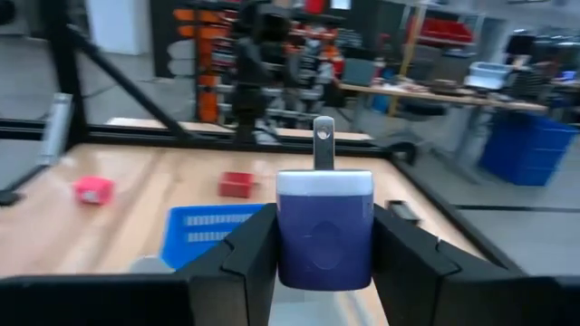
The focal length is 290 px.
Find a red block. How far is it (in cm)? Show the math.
Position in the image: (236, 182)
Edges: (219, 183), (251, 186)
Span in the image = √((251 − 219)² + (186 − 183)²) = 32 px
Physical span ≈ 5.4 cm
Depth = focal length × physical span / span in the image = 290 × 5.4 / 32 = 48.9 cm
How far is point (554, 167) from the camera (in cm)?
272.7
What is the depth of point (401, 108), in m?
2.988
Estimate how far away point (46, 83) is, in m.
3.296
